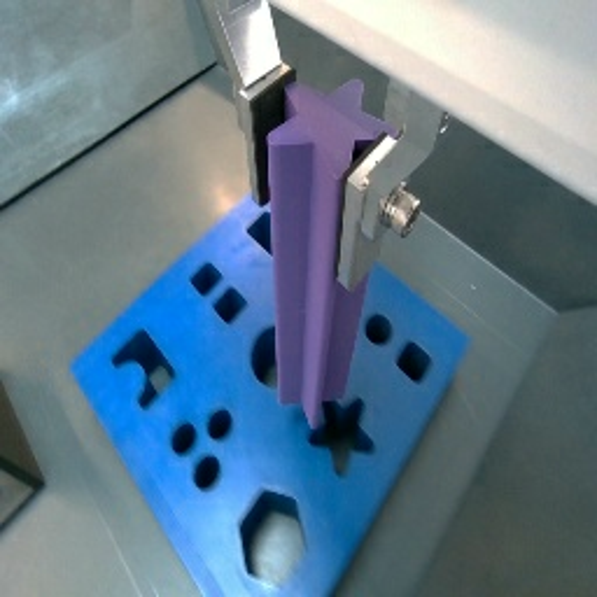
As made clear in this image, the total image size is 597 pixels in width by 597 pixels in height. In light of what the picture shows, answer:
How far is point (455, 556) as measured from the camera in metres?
0.247

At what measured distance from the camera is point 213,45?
570 millimetres

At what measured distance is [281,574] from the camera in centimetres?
26.1

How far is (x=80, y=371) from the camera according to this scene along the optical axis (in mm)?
286

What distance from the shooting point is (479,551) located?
0.237 m

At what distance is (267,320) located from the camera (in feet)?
0.982

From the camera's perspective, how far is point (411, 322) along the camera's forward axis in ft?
0.961

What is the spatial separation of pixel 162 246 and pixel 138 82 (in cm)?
23.3

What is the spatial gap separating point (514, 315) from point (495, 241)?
2.36 inches

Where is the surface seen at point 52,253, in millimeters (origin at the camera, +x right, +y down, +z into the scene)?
(-274, -39, 413)

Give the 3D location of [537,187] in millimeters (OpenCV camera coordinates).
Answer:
(220, -74, 323)

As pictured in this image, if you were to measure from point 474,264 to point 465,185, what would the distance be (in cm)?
6.3

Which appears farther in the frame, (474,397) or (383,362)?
(474,397)

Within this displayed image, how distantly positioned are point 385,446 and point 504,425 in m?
0.122

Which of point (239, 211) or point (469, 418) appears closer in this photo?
point (469, 418)

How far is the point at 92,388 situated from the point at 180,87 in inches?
16.04

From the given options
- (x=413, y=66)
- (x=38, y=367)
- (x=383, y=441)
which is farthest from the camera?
(x=38, y=367)

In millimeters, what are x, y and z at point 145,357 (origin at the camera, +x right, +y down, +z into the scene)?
(-130, 40, 322)

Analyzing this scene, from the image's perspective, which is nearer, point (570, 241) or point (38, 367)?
point (570, 241)

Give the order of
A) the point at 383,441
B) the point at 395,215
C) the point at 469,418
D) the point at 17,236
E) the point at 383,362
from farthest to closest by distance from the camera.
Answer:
the point at 17,236, the point at 469,418, the point at 383,362, the point at 383,441, the point at 395,215

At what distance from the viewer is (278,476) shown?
9.56 inches

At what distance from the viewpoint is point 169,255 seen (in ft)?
1.323

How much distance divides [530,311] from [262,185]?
324mm
